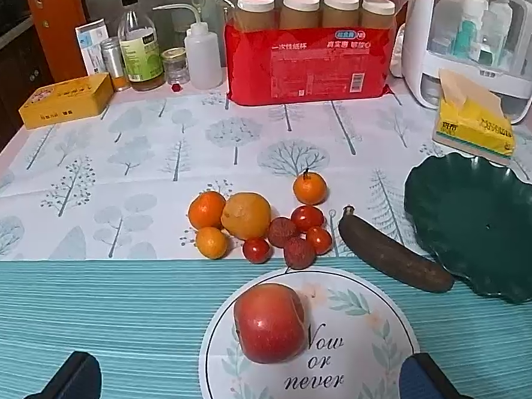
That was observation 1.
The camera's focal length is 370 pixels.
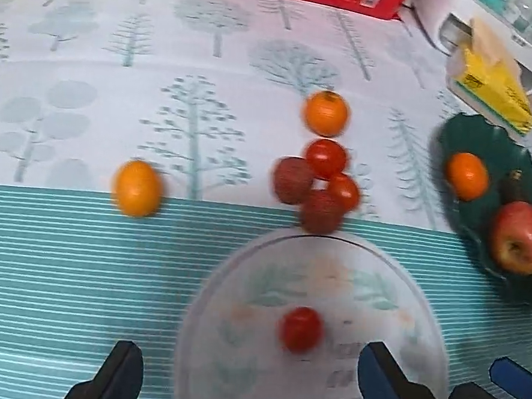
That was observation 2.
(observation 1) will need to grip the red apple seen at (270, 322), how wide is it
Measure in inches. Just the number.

2.3

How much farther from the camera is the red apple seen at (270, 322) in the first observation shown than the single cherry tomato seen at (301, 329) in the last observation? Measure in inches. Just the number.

2.8

